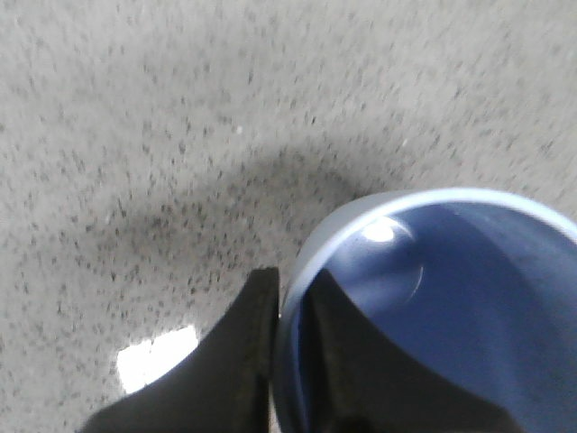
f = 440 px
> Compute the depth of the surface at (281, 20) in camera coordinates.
21.2 cm.
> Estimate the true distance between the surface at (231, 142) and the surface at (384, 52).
8.7 cm.
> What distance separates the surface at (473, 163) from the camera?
22.1 cm.
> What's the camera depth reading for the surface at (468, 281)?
16.1 cm.
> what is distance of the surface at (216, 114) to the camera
20.7 cm.
